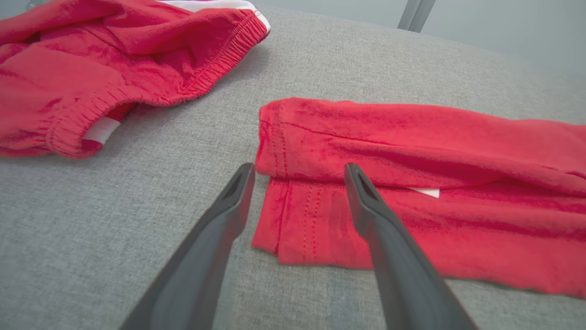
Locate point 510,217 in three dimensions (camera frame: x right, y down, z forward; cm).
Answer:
(11.6, 3.2, 11.4)

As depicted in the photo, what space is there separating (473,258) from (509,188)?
2.14 inches

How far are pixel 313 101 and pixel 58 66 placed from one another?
172 mm

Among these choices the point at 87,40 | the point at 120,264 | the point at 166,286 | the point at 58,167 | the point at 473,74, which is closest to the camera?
the point at 166,286

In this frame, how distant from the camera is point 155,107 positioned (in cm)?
16.0

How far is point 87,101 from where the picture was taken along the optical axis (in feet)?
0.383

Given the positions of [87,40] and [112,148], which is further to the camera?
[87,40]

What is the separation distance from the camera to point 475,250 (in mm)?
111

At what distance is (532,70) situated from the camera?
0.906ft

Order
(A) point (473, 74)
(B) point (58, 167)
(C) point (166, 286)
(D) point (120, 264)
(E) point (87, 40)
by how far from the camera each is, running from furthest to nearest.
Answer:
(A) point (473, 74) → (E) point (87, 40) → (B) point (58, 167) → (D) point (120, 264) → (C) point (166, 286)

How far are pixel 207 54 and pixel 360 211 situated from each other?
0.169 m

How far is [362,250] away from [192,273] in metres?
0.080

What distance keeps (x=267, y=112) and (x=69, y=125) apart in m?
0.102

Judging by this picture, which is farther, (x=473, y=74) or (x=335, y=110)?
(x=473, y=74)

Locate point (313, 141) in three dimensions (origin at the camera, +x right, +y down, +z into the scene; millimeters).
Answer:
(11, -8, 112)

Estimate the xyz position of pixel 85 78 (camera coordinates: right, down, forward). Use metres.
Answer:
(-0.131, -0.051, 0.136)

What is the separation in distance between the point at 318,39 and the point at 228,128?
168mm

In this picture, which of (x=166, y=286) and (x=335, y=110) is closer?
(x=166, y=286)

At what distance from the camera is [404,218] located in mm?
112

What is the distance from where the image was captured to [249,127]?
0.515 feet

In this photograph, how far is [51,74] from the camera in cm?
13.5

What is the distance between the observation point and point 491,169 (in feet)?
0.383

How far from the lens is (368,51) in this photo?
0.246 metres
